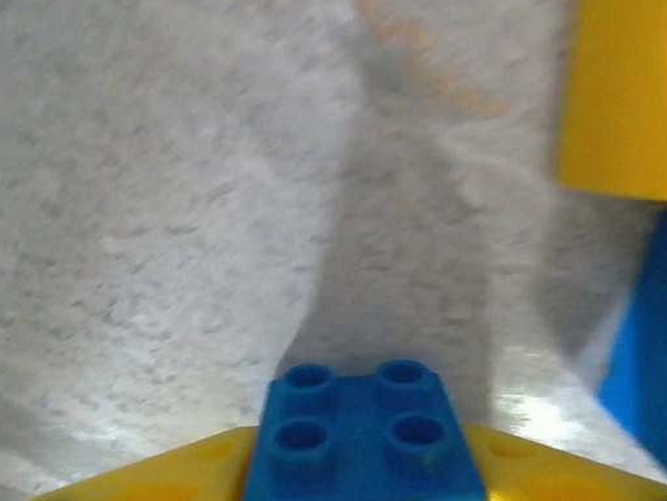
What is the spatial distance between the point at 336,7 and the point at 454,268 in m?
0.046

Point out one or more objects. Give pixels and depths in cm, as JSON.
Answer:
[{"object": "blue lego", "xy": [363, 451], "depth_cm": 7.4}]

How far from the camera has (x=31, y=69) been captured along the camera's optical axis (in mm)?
79

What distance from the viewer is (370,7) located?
0.078 m

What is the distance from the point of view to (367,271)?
0.089 meters

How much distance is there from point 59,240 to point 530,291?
8.2cm

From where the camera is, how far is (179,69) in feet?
0.262

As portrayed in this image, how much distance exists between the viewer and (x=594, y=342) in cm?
9.3

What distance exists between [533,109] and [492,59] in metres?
0.011

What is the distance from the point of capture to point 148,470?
73mm

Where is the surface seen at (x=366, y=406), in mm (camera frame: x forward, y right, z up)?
(84, 6, -26)

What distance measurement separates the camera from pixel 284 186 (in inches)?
3.33

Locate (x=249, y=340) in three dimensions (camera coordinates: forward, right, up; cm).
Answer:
(9.2, -1.5, -1.6)

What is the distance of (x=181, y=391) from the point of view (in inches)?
3.70

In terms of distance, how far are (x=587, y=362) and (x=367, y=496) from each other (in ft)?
0.176
